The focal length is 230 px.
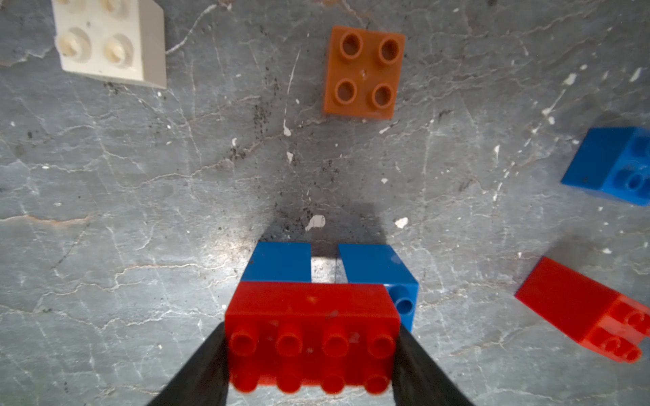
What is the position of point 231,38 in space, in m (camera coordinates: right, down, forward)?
(-0.039, -0.073, 0.109)

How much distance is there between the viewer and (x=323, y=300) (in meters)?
0.088

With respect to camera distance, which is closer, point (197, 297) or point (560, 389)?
point (197, 297)

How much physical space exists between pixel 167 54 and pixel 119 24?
0.068ft

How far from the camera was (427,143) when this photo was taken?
0.416 ft

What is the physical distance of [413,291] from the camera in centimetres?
11.0

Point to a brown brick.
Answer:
(364, 72)

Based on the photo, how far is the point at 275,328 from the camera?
8.2 cm

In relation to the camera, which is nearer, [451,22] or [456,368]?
[451,22]

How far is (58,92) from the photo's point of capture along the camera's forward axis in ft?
0.364

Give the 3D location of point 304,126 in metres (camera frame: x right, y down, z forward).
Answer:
(-0.005, -0.038, 0.121)

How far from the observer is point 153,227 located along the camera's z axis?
0.428ft

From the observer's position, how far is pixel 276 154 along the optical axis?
12.4cm

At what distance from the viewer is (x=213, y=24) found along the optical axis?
0.107m

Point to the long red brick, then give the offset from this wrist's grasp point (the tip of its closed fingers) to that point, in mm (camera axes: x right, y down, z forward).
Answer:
[311,330], offset (-1, -8, -13)

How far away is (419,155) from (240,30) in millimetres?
109

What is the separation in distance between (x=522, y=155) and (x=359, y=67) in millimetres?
110

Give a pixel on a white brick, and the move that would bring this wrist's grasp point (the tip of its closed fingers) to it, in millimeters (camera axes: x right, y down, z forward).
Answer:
(105, 42), offset (-82, -110, -5)

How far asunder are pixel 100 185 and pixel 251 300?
10.7 cm

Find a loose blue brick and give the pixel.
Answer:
[608, 165]
